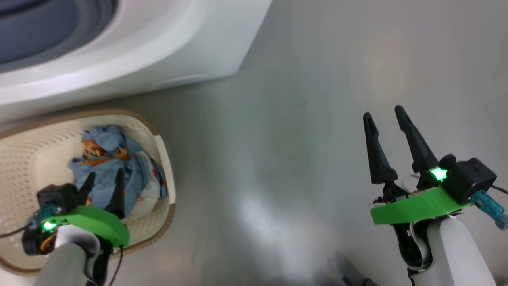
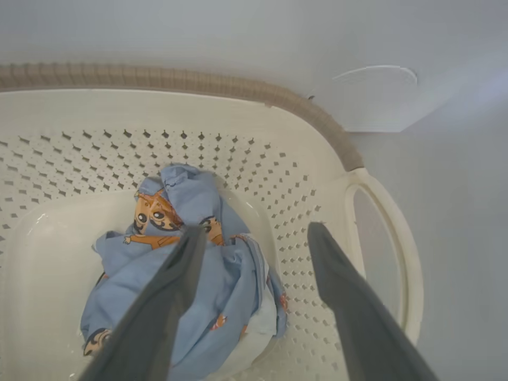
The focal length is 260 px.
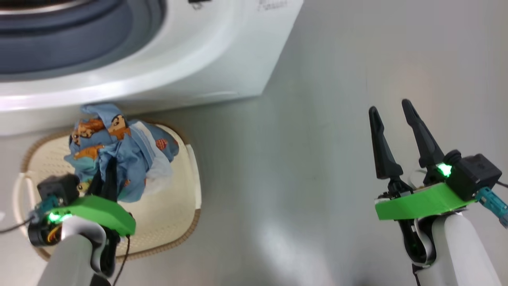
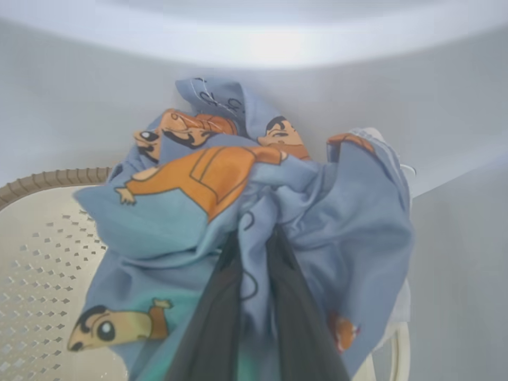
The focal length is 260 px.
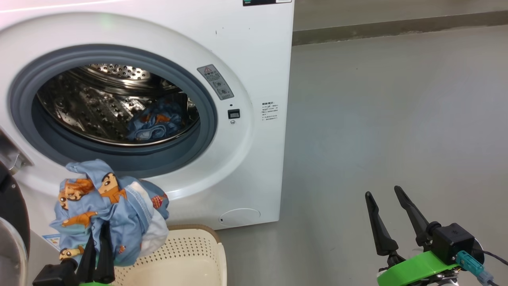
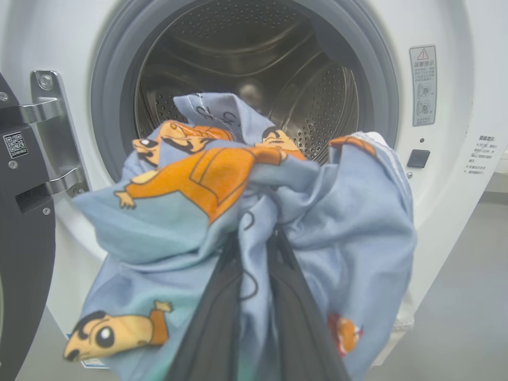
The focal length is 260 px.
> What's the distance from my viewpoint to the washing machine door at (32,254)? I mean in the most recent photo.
24.7 cm.
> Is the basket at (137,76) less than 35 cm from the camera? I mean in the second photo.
Yes.
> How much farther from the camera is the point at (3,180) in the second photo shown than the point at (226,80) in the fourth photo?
5.8 cm.
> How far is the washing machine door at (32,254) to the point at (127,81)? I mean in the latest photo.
18.9 cm.
